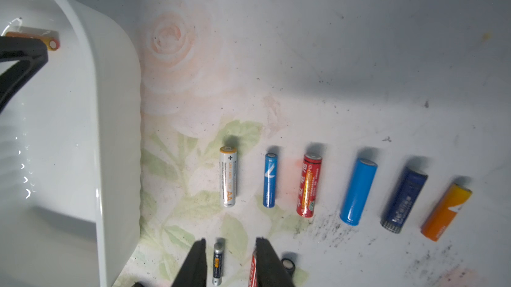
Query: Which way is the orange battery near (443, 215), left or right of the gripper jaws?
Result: Right.
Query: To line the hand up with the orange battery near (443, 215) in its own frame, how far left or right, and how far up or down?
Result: Right 6.4 in, then down 1.3 in.
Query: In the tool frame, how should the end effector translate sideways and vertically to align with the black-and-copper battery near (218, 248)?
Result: Left 0.3 in, then down 3.9 in.
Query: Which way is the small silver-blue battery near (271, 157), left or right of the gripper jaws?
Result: Right.
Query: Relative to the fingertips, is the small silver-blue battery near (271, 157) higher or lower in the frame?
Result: Higher.
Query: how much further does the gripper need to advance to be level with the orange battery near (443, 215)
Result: Roughly 2.0 in.
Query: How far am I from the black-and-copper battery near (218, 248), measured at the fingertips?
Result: Roughly 4.8 in.
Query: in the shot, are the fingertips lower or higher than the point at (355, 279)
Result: Higher.
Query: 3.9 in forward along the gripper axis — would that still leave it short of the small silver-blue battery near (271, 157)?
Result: No.
